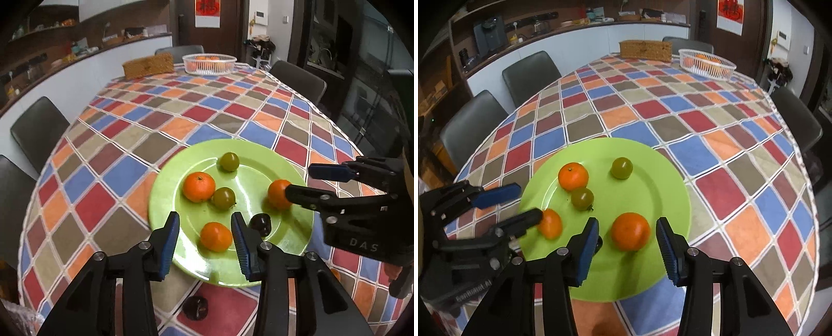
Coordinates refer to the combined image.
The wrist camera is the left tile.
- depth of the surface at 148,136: 0.31m
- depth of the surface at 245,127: 0.33m
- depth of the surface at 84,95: 1.00m
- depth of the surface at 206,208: 0.20m
